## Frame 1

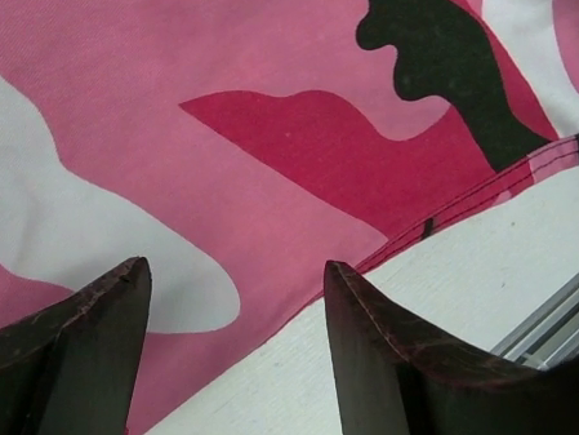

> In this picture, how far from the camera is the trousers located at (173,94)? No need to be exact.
17 centimetres.
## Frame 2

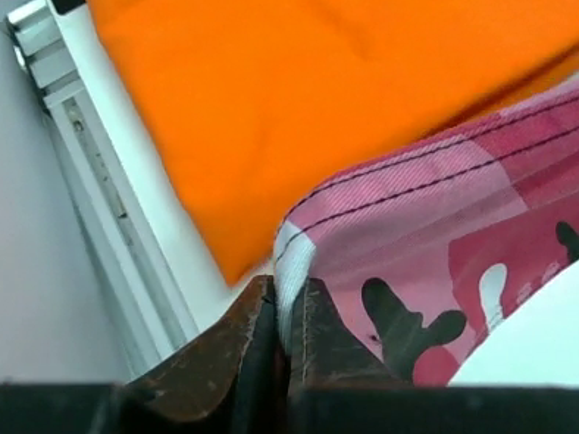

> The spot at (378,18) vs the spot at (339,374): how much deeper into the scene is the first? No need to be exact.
25 centimetres.
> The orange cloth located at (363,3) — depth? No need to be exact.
33 centimetres.
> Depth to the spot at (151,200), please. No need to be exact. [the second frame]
35 centimetres.
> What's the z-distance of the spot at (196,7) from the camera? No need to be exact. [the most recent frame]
34 centimetres.
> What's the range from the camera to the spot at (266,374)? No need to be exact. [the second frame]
11 centimetres.
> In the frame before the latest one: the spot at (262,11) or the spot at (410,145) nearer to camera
The spot at (262,11).
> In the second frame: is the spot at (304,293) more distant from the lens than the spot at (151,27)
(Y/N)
N.
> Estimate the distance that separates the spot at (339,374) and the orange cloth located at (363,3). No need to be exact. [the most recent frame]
29 centimetres.
